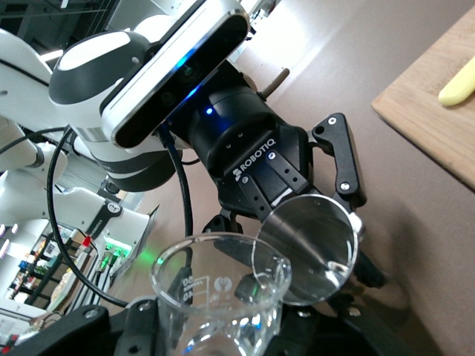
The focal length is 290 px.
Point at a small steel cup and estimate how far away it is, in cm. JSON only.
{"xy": [304, 248], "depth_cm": 14.9}
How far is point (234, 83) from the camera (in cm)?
20.3
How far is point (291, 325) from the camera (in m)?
0.11
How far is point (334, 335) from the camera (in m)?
0.10
